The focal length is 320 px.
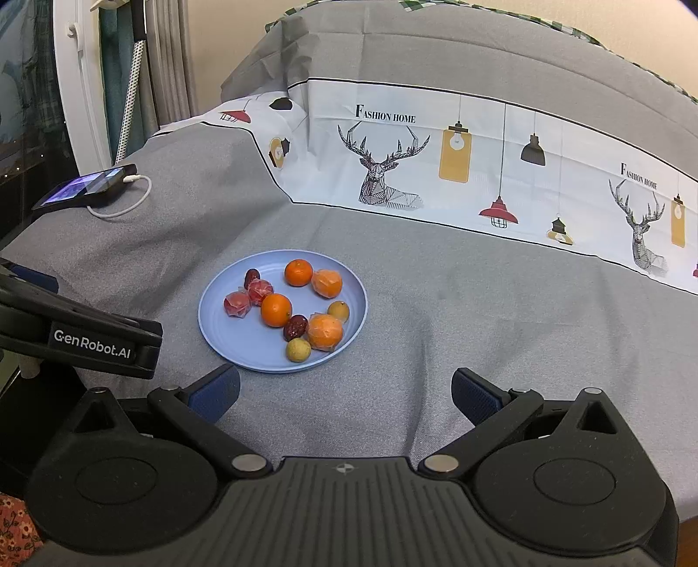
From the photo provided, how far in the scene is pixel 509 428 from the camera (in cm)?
6.8

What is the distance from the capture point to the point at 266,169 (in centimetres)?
54.4

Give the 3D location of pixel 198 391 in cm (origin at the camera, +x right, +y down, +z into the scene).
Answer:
(-4.9, 3.3, 9.6)

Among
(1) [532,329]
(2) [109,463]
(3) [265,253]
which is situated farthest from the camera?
(3) [265,253]

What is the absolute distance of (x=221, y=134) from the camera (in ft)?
1.525

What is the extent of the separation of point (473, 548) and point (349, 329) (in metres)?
0.330

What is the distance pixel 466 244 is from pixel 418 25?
1.633 ft

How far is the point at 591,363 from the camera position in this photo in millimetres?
326

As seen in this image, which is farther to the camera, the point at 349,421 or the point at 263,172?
the point at 263,172

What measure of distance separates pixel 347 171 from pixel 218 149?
287mm

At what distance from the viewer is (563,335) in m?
0.365

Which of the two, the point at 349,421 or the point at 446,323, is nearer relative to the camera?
the point at 349,421

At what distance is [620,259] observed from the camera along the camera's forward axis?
0.507 m

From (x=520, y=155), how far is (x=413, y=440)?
0.592 metres

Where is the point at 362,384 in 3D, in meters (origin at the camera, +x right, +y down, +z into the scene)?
(0.015, 0.095, 0.323)

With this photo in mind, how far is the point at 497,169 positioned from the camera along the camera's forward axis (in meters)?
0.583

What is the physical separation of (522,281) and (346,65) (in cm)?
56.2

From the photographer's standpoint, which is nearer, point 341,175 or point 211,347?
point 211,347

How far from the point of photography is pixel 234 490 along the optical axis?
0.047 m

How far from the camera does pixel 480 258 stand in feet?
1.614

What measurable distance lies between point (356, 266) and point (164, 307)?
0.884 feet

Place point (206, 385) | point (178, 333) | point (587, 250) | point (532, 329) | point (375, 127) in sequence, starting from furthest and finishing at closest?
1. point (375, 127)
2. point (587, 250)
3. point (532, 329)
4. point (178, 333)
5. point (206, 385)

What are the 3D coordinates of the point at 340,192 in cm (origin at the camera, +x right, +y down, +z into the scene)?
(-1.5, -19.4, 62.4)
